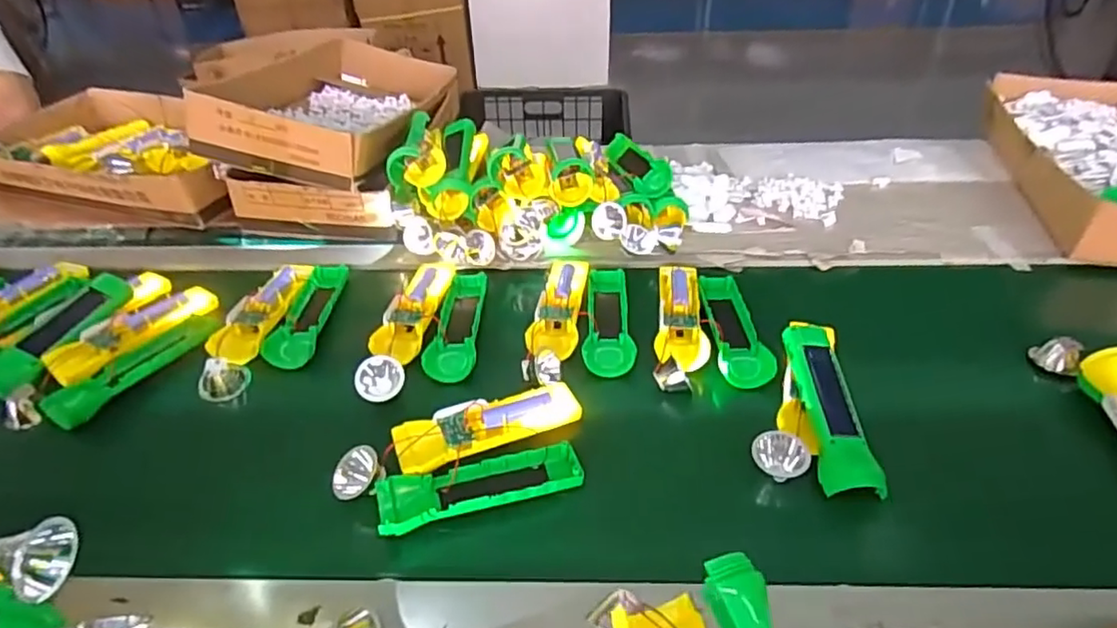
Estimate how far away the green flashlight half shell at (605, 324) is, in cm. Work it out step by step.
Endpoints: (609, 269), (609, 378)
True span: about 11.8 cm
Apparent span = 378 - 269 = 109 px
Focal length: about 620 px
Distance = focal length * true span / apparent span = 620 * 11.8 / 109 = 67.1 cm
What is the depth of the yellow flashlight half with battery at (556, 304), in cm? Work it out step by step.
Endpoints: (574, 260), (559, 360)
True span: about 11.0 cm
Apparent span = sqrt((574 - 559)^2 + (360 - 260)^2) = 101 px
Distance = focal length * true span / apparent span = 620 * 11.0 / 101 = 67.5 cm
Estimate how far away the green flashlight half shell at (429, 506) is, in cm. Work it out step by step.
Endpoints: (377, 511), (579, 460)
True span: about 17.1 cm
Apparent span = sqrt((579 - 377)^2 + (511 - 460)^2) = 208 px
Distance = focal length * true span / apparent span = 620 * 17.1 / 208 = 51.0 cm
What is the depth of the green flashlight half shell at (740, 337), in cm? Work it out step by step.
Endpoints: (700, 275), (759, 387)
True span: about 13.4 cm
Apparent span = sqrt((759 - 700)^2 + (387 - 275)^2) = 127 px
Distance = focal length * true span / apparent span = 620 * 13.4 / 127 = 65.4 cm
